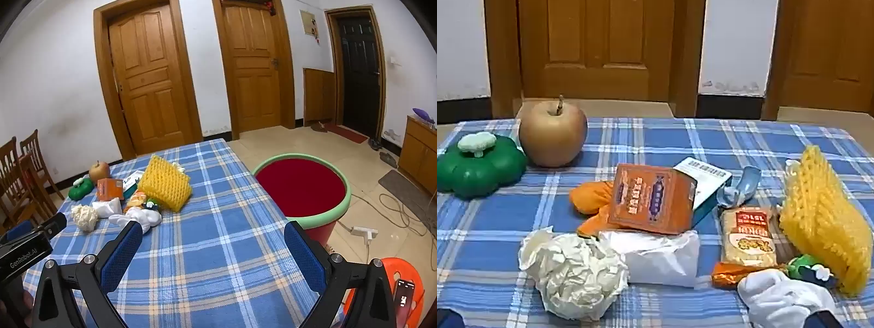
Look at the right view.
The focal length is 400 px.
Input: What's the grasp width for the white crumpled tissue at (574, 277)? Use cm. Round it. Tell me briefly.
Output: Looks like 7 cm.
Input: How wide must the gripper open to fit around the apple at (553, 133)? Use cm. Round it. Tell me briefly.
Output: About 7 cm, judging by the image.
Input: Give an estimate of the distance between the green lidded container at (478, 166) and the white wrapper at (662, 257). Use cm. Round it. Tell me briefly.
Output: About 20 cm apart.
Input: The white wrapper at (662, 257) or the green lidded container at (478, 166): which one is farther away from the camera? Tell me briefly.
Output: That would be the green lidded container.
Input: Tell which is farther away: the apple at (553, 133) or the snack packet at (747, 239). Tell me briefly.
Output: The apple.
